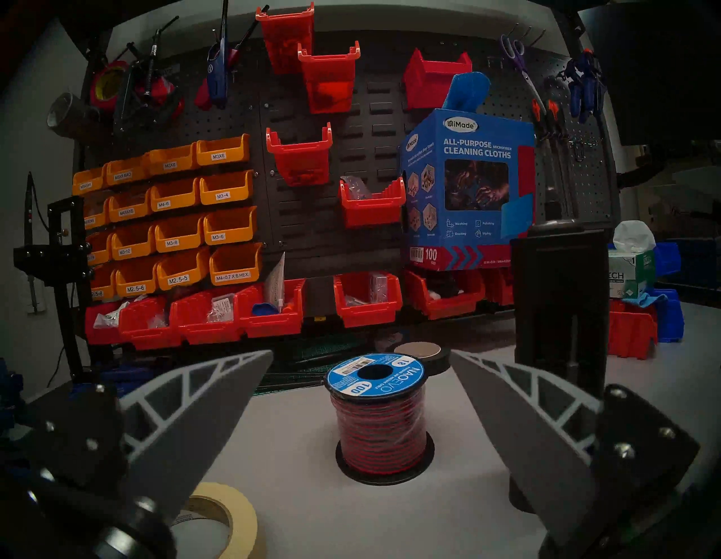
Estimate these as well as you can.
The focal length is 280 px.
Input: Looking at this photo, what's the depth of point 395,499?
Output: 20.1 cm
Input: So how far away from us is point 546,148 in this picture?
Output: 61.2 cm
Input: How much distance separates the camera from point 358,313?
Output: 42.5 cm
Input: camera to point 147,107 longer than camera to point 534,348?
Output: Yes
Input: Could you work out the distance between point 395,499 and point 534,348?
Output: 16.2 cm
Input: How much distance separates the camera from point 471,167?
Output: 38.9 cm
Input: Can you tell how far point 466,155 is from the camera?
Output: 38.5 cm
